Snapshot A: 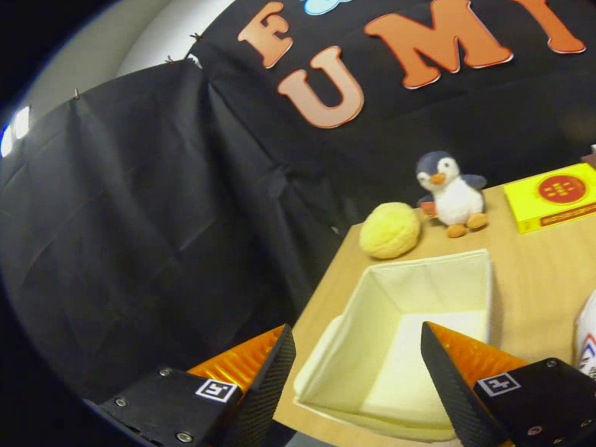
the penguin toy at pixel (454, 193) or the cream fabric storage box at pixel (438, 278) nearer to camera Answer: The cream fabric storage box.
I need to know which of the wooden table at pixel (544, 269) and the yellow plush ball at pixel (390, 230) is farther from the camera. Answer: The yellow plush ball.
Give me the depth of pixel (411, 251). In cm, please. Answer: Approximately 57.8 cm.
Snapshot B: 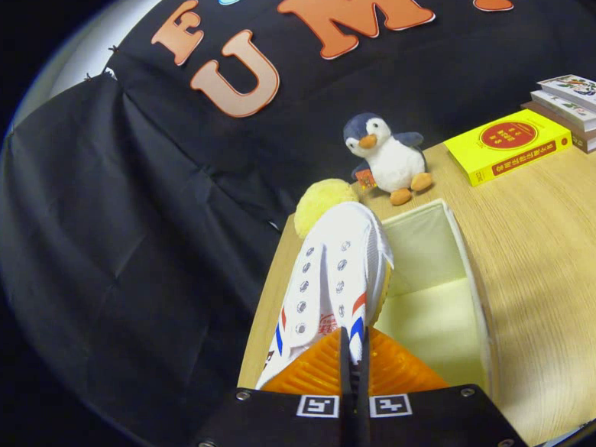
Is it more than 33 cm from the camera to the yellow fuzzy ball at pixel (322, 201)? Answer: Yes.
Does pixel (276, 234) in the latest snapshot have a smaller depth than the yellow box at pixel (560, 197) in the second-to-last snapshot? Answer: No.
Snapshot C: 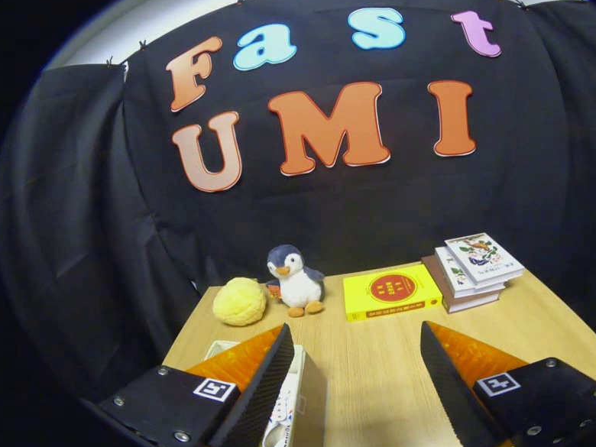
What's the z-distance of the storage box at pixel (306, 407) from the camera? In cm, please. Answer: Approximately 29.3 cm.
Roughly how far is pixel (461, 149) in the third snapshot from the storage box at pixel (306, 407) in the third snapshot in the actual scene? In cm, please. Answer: Approximately 89.2 cm.
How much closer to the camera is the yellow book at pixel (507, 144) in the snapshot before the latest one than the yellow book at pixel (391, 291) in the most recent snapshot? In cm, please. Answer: 27.4 cm.
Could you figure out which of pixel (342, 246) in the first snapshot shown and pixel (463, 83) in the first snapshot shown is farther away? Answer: Pixel (342, 246) in the first snapshot shown.
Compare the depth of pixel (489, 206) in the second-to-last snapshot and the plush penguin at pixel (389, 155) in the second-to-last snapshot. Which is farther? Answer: The plush penguin at pixel (389, 155) in the second-to-last snapshot.
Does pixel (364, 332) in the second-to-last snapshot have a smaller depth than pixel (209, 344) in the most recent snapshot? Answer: Yes.
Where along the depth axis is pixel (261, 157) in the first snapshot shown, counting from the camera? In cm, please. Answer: Approximately 107.1 cm.
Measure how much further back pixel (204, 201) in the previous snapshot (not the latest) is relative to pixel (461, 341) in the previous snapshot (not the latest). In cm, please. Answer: Approximately 73.3 cm.
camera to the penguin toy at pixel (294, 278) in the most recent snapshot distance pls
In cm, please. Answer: Approximately 66.5 cm.
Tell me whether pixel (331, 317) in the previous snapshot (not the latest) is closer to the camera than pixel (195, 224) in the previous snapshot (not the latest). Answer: Yes.
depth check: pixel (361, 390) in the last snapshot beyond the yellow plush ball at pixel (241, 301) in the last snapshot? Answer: No.
